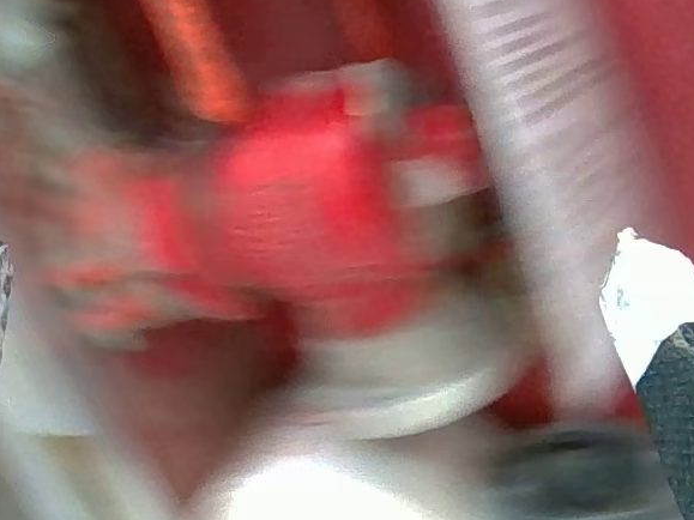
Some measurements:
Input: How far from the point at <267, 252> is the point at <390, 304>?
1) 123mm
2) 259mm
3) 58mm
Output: 3
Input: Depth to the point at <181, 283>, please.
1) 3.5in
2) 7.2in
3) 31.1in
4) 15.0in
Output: 4
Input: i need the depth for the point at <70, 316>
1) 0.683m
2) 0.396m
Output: 2
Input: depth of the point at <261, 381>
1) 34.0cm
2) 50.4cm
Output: 2
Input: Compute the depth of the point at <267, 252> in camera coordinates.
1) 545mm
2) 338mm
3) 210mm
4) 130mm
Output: 2
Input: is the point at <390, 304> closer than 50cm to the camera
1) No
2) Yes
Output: 2
